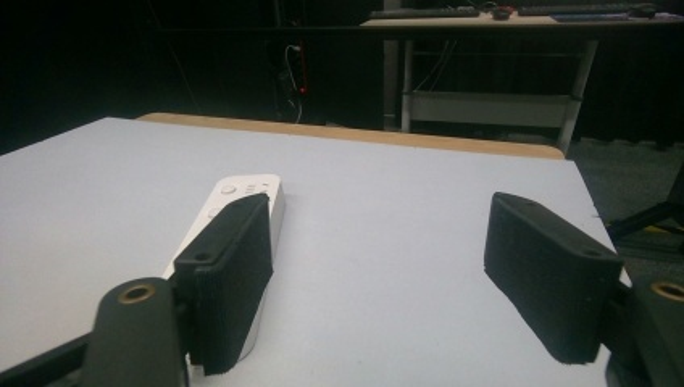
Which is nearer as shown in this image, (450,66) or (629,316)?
(629,316)

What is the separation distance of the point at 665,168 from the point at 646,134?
238 millimetres

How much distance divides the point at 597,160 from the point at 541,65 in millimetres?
711

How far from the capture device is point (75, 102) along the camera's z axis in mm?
1119

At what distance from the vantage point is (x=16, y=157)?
53.3 centimetres

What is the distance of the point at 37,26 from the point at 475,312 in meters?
1.36

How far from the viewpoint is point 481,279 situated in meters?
0.28

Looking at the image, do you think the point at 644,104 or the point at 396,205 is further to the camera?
the point at 644,104

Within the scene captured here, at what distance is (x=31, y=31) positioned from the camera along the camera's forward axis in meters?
0.99

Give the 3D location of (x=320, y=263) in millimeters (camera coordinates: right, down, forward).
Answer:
(-18, 60, 300)

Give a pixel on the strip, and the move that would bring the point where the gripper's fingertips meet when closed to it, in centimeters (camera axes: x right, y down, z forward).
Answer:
[249,184], offset (-10.6, -1.6, 25.8)

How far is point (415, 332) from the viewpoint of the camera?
236 mm

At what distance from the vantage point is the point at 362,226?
0.34 metres

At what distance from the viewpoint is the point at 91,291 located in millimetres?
280

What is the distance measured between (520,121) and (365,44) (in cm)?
97.5

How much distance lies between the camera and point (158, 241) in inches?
13.18

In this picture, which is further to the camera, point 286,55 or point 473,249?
point 286,55

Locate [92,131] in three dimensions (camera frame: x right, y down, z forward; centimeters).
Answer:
(-44.8, -11.1, 62.7)
